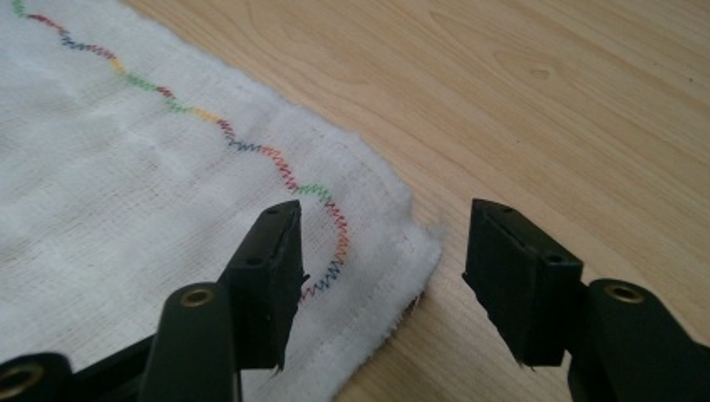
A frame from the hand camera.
Depth reading at the cloth at 124,185?
Answer:
13 cm
Distance from camera: which is greater, the spot at pixel 169,193 or the spot at pixel 489,118?
Answer:
The spot at pixel 489,118
Estimate the distance between the camera and the spot at pixel 509,183.
Answer:
14 cm
Is the spot at pixel 551,143 in front of the spot at pixel 540,282, as seen from the camera? Answer yes or no.
Answer:
No
So how far away from us is the spot at pixel 81,72 in this picture?
Answer:
15 cm
What depth would a depth sensor at the camera report for the spot at pixel 282,193?
Answer:
13 cm
I'd like to know the distance between the spot at pixel 551,143 and the spot at pixel 169,193.
Answer:
15 cm
